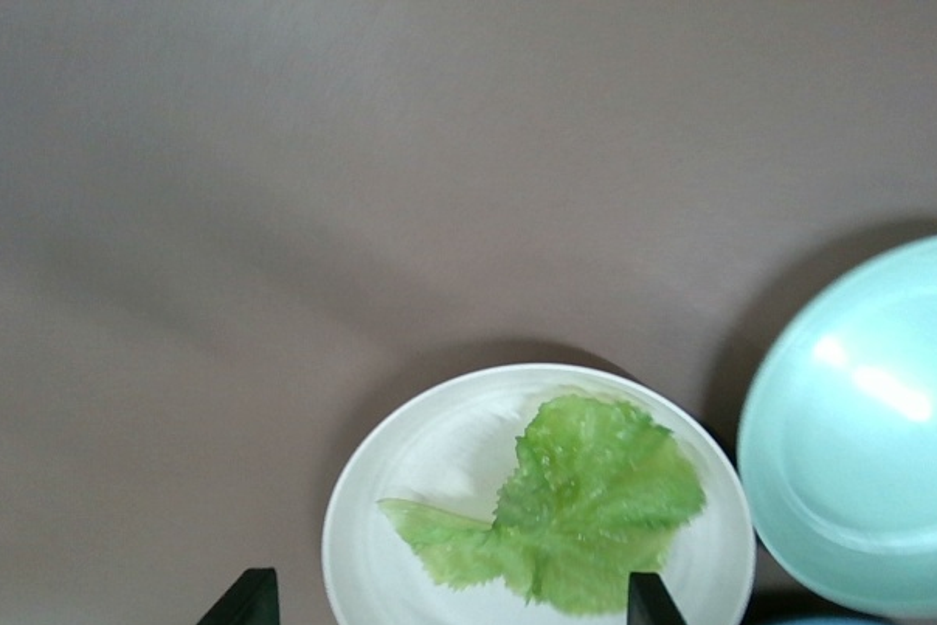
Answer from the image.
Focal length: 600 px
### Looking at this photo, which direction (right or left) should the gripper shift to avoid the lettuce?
left

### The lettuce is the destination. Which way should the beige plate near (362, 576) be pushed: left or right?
right

